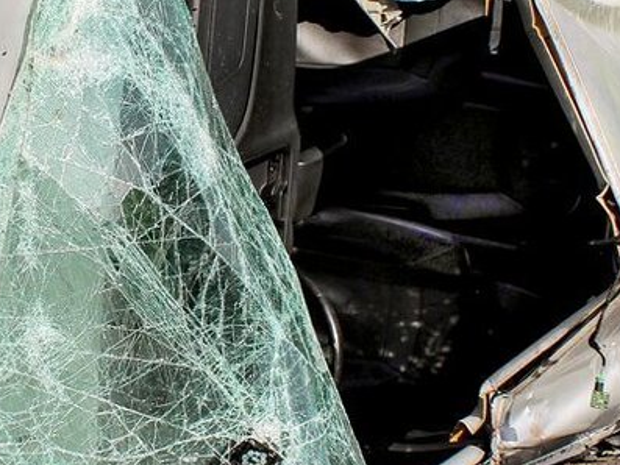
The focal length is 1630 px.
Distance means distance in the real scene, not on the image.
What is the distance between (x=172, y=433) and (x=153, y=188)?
44 cm

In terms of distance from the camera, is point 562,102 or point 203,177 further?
point 562,102

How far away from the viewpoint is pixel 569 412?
3.87 meters

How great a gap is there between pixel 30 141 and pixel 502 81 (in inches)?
78.3

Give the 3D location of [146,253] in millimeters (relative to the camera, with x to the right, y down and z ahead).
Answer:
(-291, 37, 2873)

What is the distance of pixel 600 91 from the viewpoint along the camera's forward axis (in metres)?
3.84

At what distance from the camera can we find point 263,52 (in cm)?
342

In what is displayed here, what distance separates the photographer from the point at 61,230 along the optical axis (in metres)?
2.78

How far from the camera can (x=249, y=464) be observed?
2.96m

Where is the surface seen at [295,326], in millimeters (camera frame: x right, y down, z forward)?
(-28, 176, 3060)

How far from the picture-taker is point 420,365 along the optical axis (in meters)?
4.51

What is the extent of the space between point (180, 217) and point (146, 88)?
24cm

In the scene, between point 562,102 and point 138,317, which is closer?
point 138,317

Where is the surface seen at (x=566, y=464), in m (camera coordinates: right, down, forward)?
(0.79, 0.72, 5.21)

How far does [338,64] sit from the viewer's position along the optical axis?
14.3 feet

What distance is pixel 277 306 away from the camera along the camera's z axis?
9.95ft

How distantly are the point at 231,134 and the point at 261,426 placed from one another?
651 mm

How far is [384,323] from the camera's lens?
14.7 feet

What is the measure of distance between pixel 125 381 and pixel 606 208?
1403mm

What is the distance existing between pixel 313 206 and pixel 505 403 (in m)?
0.79
